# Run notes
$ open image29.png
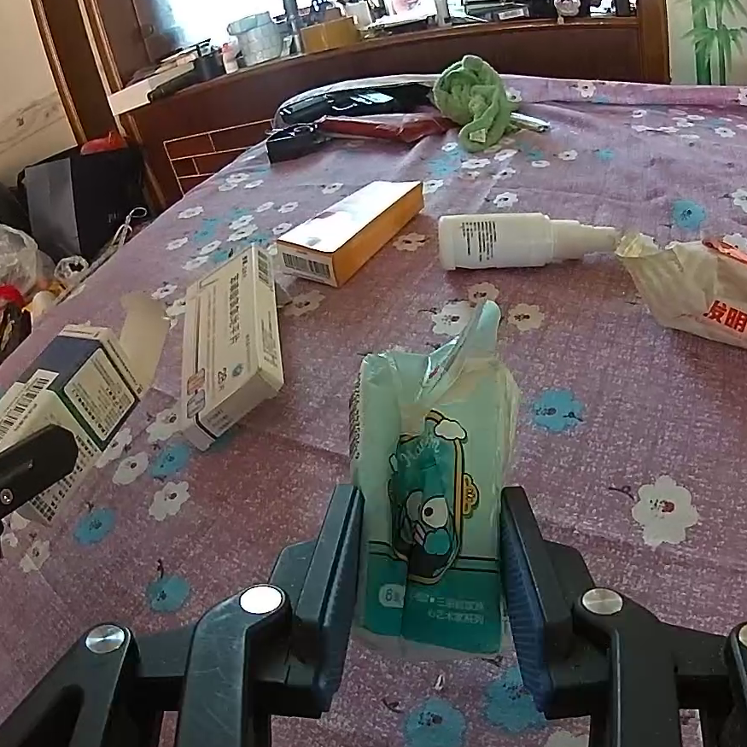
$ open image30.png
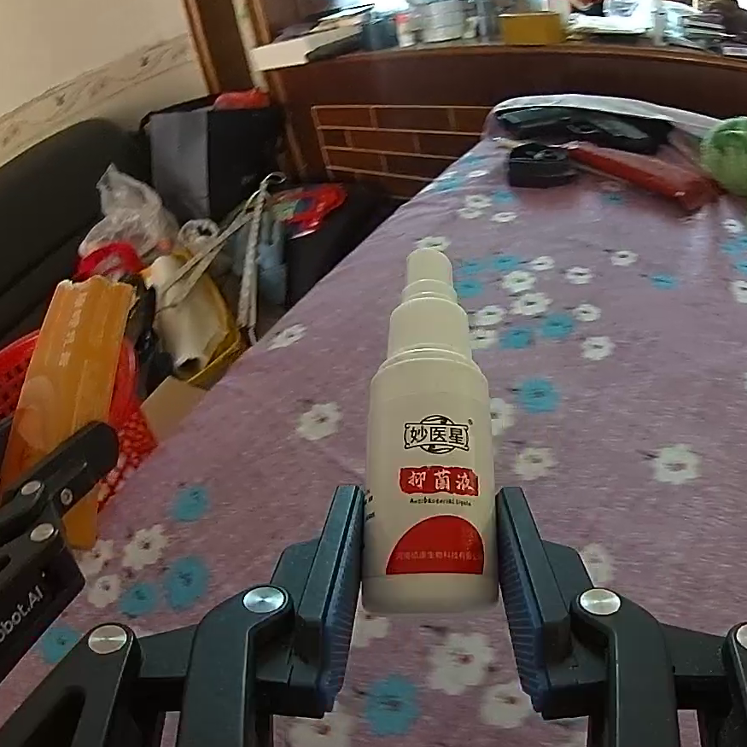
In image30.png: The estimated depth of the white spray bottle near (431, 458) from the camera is 110 mm.
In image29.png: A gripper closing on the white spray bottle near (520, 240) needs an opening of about 30 mm.
